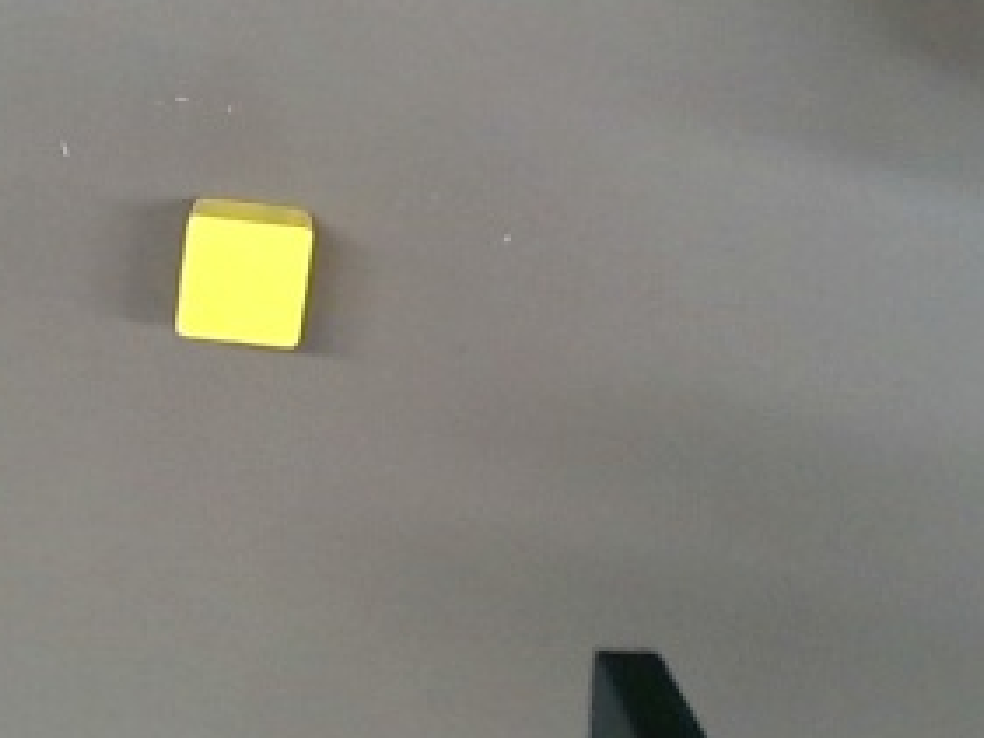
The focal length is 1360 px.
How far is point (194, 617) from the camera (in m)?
0.609
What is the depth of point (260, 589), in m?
0.607
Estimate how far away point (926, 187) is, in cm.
58.0
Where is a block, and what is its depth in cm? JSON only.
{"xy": [246, 278], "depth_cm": 53.1}
